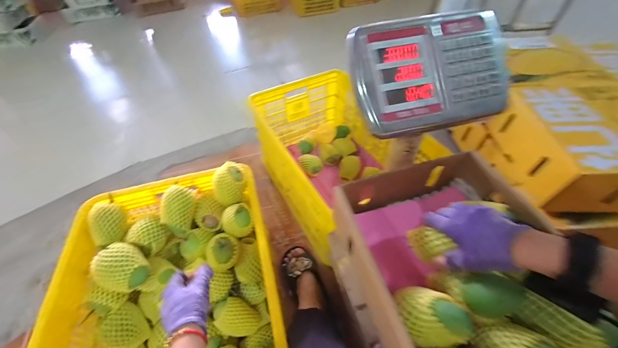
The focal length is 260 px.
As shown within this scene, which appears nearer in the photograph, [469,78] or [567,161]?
[469,78]

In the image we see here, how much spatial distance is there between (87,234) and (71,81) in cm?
213.6

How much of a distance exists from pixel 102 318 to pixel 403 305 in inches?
24.67

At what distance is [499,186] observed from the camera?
0.43 meters

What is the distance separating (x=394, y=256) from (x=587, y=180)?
38.2cm

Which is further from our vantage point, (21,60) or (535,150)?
(21,60)

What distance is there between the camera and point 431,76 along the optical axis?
15.31 inches

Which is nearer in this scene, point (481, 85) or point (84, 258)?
point (481, 85)

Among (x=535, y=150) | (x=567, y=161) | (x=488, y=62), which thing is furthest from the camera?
(x=535, y=150)

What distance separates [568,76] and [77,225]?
1.25 metres

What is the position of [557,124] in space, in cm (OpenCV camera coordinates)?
(52.1, -10.4, 55.0)

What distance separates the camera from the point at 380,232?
0.49m

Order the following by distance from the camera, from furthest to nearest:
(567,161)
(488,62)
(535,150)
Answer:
(535,150)
(567,161)
(488,62)

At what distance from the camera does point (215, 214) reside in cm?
67.0

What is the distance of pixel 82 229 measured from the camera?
1.946 feet

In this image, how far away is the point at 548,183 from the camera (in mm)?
529

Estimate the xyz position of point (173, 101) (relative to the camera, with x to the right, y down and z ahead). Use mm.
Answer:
(-1065, -573, 2066)

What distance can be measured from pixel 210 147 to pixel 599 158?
1.19 m

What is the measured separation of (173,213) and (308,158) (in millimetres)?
558

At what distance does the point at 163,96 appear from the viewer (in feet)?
6.75

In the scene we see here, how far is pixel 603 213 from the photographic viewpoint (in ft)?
1.76

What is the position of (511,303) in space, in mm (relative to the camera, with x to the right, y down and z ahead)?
(249, 159, 323)

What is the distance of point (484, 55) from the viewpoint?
1.276 feet
